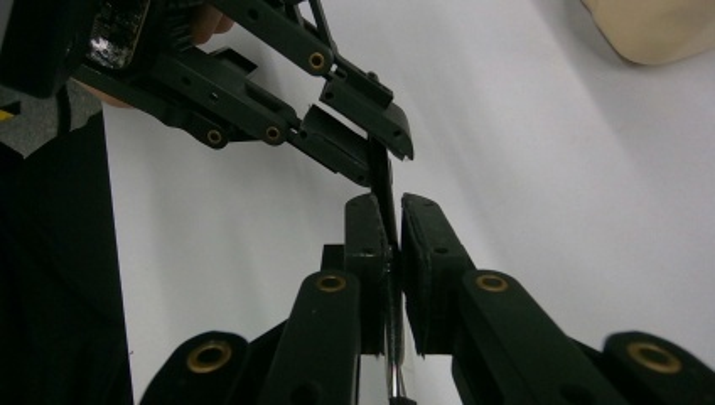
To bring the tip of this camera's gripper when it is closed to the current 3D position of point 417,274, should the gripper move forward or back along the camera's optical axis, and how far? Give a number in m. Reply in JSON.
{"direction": "back", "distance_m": 0.033}

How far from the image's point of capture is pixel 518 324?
59 millimetres

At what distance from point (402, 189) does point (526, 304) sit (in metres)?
0.134

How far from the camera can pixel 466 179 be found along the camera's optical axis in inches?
7.60

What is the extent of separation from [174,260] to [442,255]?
17.2cm

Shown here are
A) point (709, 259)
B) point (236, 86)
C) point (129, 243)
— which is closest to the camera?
point (236, 86)

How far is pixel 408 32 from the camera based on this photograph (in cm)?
22.3

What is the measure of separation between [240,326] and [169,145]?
0.116 m

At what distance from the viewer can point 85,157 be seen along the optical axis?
0.274 meters

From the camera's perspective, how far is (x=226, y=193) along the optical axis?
0.207 m

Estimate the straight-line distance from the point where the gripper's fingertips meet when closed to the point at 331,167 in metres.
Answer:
0.041

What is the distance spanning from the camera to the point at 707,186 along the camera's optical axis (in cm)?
17.8

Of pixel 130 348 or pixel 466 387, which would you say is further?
pixel 130 348

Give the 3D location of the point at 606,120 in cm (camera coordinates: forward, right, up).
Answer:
(19.3, 13.3, 4.3)

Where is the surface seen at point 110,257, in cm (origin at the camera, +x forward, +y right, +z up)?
(24.8, -16.8, -3.8)

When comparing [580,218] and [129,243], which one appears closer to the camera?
[580,218]

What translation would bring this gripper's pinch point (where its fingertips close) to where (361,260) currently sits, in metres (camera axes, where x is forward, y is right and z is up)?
(-0.036, -0.008, -0.006)

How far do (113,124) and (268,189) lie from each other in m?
0.115

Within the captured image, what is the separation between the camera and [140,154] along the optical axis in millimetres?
221

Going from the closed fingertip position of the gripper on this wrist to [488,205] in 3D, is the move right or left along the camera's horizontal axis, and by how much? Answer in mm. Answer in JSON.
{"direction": "right", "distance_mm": 59}

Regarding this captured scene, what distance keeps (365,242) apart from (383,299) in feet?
0.043

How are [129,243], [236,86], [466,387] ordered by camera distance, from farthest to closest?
[129,243] > [236,86] > [466,387]

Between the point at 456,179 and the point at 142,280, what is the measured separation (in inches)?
6.98

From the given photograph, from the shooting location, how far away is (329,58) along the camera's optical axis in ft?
0.401

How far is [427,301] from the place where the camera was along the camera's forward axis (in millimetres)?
75

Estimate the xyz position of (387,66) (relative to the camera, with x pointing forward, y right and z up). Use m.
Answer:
(0.218, 0.018, 0.081)

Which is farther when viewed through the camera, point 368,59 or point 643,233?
point 368,59
